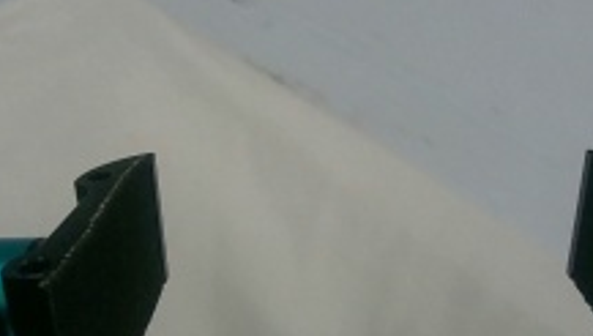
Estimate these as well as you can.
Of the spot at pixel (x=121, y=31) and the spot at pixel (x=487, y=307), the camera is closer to the spot at pixel (x=487, y=307).
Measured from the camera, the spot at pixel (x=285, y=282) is 19.7cm away.
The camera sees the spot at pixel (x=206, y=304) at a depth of 19.0cm.
